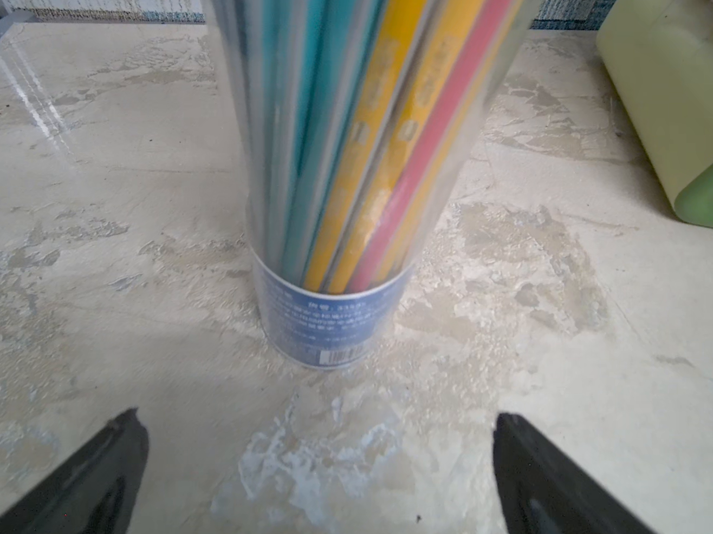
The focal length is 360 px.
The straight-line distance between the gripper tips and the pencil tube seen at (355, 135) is 7 cm.
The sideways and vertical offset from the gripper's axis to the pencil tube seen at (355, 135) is 1 cm to the right and 7 cm up.
